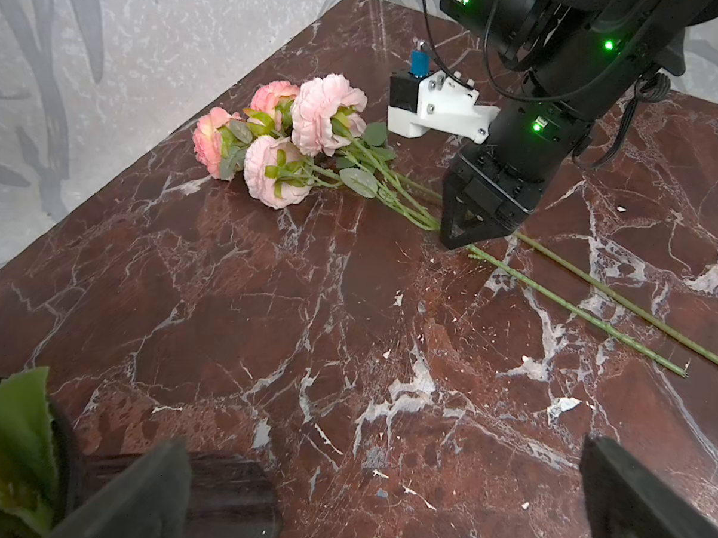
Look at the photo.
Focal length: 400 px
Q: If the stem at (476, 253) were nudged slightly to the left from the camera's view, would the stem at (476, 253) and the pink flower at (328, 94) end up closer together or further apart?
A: Closer together
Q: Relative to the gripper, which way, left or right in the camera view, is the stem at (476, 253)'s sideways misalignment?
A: Right
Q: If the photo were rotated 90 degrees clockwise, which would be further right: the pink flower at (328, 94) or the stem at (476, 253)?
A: The pink flower
